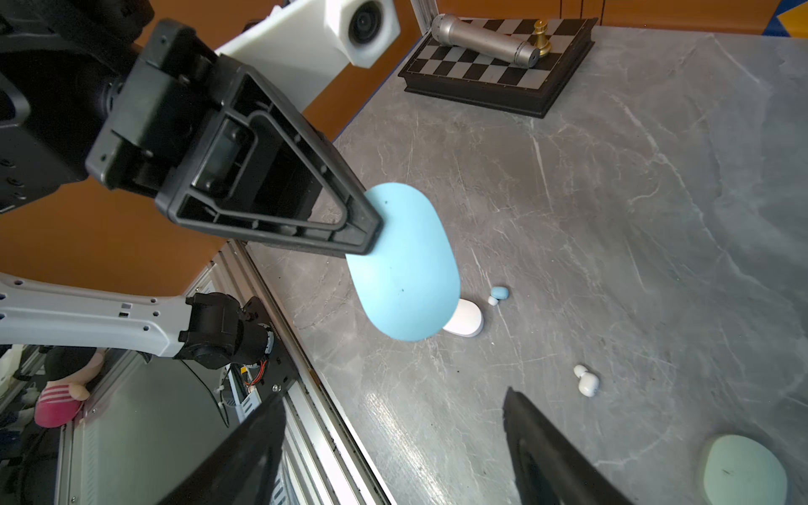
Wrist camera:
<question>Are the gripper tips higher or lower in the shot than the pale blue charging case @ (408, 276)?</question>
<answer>lower</answer>
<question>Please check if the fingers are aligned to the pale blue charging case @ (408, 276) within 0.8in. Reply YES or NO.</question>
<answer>NO</answer>
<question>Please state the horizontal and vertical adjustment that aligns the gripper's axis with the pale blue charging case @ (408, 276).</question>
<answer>0.2in to the right, then 1.2in up</answer>
